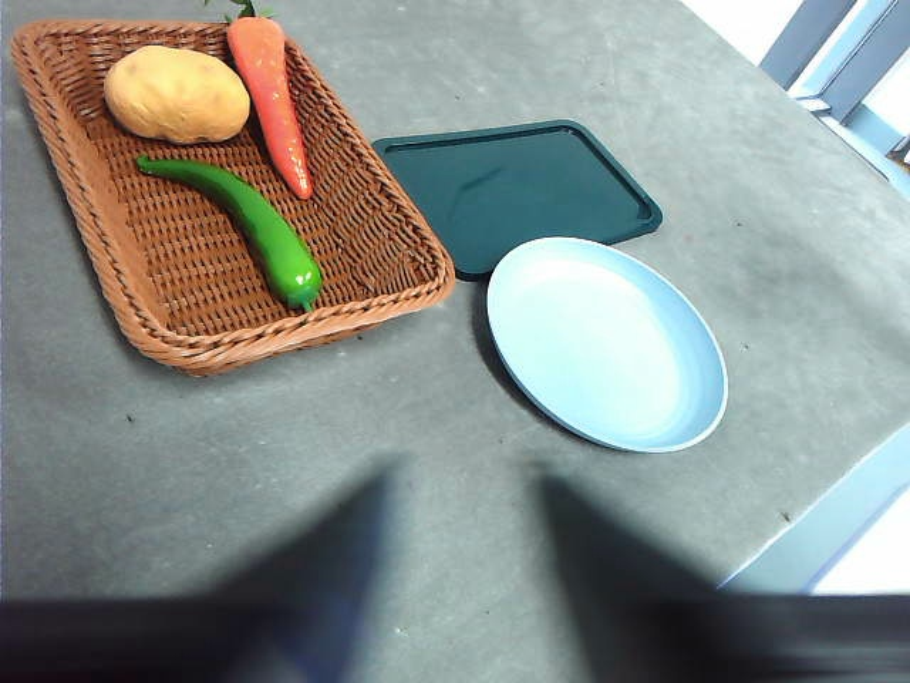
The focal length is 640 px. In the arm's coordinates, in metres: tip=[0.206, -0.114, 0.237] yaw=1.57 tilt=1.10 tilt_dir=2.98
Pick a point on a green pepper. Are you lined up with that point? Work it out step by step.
Green pepper: at (243, 219)
Spot straight below the gripper: below the image
Offset right in the image: about -0.092 m
Offset up in the image: about 0.266 m
Image right, in the arm's axes = (cos(yaw), sin(yaw)) = (cos(1.57), sin(1.57)) = (0.001, 1.000)
Image up, in the arm's axes = (-sin(yaw), cos(yaw)) = (-1.000, 0.001)
Move = offset right * image right + offset up * image up = -0.092 * (0.001, 1.000) + 0.266 * (-1.000, 0.001) = (-0.266, -0.092) m
New position = tip + move = (0.206, -0.114) + (-0.266, -0.092) = (-0.060, -0.206) m
Length of the move = sqrt((-0.266)^2 + (-0.092)^2) = 0.281 m
Lined up (within 0.02 m)? 0.281 >= 0.02, so no
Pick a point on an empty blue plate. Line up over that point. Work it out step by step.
Empty blue plate: at (605, 343)
Spot straight below the gripper: below the image
Offset right in the image: about 0.187 m
Offset up in the image: about 0.271 m
Image right, in the arm's axes = (cos(yaw), sin(yaw)) = (cos(1.57), sin(1.57)) = (0.001, 1.000)
Image up, in the arm's axes = (-sin(yaw), cos(yaw)) = (-1.000, 0.001)
Move = offset right * image right + offset up * image up = 0.187 * (0.001, 1.000) + 0.271 * (-1.000, 0.001) = (-0.271, 0.187) m
New position = tip + move = (0.206, -0.114) + (-0.271, 0.187) = (-0.065, 0.073) m
Length of the move = sqrt((-0.271)^2 + 0.187^2) = 0.329 m
Lined up already (within 0.02 m)? 0.329 >= 0.02, so no
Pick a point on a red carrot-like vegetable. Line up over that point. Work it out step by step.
Red carrot-like vegetable: at (272, 100)
Spot straight below the gripper: below the image
Offset right in the image: about -0.096 m
Offset up in the image: about 0.373 m
Image right, in the arm's axes = (cos(yaw), sin(yaw)) = (cos(1.57), sin(1.57)) = (0.001, 1.000)
Image up, in the arm's axes = (-sin(yaw), cos(yaw)) = (-1.000, 0.001)
Move = offset right * image right + offset up * image up = -0.096 * (0.001, 1.000) + 0.373 * (-1.000, 0.001) = (-0.373, -0.096) m
New position = tip + move = (0.206, -0.114) + (-0.373, -0.096) = (-0.167, -0.210) m
Length of the move = sqrt((-0.373)^2 + (-0.096)^2) = 0.385 m
Lined up already (within 0.02 m)? 0.385 >= 0.02, so no
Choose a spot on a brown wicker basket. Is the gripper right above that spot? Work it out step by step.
Brown wicker basket: at (86, 229)
Spot straight below the gripper: below the image
Offset right in the image: about -0.160 m
Offset up in the image: about 0.203 m
Image right, in the arm's axes = (cos(yaw), sin(yaw)) = (cos(1.57), sin(1.57)) = (0.001, 1.000)
Image up, in the arm's axes = (-sin(yaw), cos(yaw)) = (-1.000, 0.001)
Move = offset right * image right + offset up * image up = -0.160 * (0.001, 1.000) + 0.203 * (-1.000, 0.001) = (-0.203, -0.160) m
New position = tip + move = (0.206, -0.114) + (-0.203, -0.160) = (0.003, -0.274) m
Length of the move = sqrt((-0.203)^2 + (-0.160)^2) = 0.258 m
Lined up (within 0.02 m)? 0.258 >= 0.02, so no
